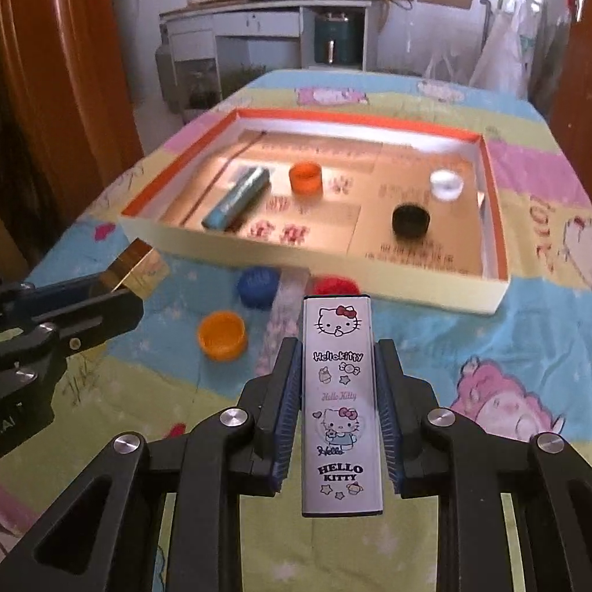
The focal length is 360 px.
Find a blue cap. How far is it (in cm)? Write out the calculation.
Pixel: (259, 287)
Edge pixels: (254, 309), (260, 267)
Apparent size = sqrt((260 - 254)^2 + (309 - 267)^2) = 42 px
Actual size ≈ 2.9 cm
Distance from the camera = focal length * actual size / apparent size = 360 * 2.9 / 42 = 24.9 cm
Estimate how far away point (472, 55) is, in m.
1.75
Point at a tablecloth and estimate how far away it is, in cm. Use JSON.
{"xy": [551, 340], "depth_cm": 20.9}
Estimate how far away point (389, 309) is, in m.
0.23
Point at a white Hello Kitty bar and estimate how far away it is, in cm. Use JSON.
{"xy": [342, 399], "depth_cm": 10.7}
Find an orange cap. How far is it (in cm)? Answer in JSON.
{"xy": [223, 335], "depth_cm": 20.7}
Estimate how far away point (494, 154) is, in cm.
40.0
